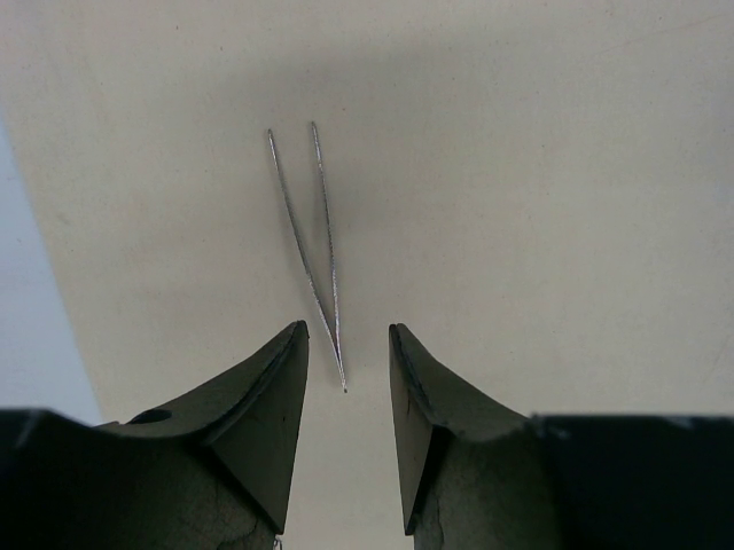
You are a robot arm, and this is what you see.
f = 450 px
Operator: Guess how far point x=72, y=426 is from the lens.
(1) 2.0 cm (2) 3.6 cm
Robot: (2)
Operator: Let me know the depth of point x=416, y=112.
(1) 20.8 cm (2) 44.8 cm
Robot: (1)
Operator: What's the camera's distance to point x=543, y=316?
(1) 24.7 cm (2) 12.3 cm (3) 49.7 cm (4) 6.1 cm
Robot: (1)
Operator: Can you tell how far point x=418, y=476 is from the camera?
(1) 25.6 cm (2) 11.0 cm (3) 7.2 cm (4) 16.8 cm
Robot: (3)
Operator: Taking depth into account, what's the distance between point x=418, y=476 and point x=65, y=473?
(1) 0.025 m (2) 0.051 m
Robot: (2)
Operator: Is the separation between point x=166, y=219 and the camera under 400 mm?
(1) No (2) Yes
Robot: (2)
